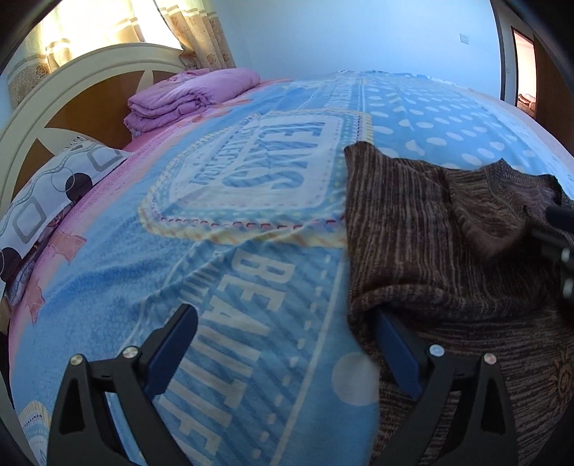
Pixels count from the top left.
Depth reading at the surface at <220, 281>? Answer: ~0.142 metres
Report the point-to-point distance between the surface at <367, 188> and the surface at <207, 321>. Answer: ~0.149 metres
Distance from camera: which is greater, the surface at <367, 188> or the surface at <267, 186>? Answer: the surface at <267, 186>
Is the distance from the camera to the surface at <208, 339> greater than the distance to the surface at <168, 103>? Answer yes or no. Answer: no
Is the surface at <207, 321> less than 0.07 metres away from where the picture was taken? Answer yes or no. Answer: no
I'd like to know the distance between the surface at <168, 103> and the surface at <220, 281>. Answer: ~0.835 metres
